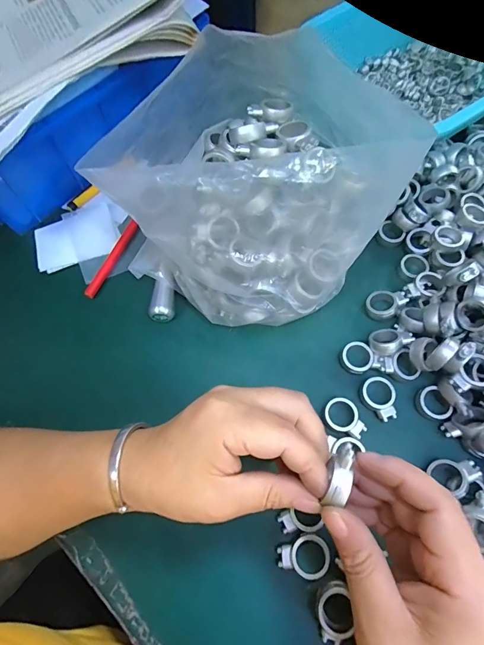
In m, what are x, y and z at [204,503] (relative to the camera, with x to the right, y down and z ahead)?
(-0.019, 0.093, 0.186)

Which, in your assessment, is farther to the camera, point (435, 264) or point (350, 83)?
point (435, 264)

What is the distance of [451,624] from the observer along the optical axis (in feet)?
0.496

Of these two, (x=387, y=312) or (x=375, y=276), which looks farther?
(x=375, y=276)

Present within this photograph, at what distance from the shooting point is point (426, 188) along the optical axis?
341 millimetres

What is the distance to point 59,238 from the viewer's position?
1.151ft

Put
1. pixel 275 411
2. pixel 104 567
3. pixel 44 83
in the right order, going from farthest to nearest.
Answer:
pixel 44 83, pixel 104 567, pixel 275 411

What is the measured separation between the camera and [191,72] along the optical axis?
241mm

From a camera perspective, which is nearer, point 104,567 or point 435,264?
point 104,567

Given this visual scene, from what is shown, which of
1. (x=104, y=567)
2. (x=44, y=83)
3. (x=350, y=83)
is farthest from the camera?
(x=44, y=83)

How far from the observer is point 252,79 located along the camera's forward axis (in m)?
0.260

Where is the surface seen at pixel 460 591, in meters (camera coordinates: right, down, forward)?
(0.093, 0.114, 0.153)

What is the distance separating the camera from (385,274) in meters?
0.339

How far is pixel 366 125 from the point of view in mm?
240

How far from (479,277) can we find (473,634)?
0.759 ft

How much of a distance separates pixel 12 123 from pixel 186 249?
172 mm

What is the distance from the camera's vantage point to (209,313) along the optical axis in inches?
11.77

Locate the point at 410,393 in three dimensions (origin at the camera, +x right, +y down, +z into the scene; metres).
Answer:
(0.134, 0.057, 0.288)

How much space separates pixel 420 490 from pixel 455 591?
0.129 feet

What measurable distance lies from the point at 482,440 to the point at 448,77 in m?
0.404

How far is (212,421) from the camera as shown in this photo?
182 millimetres

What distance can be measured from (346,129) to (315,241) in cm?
7.8

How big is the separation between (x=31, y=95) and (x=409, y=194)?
0.335m
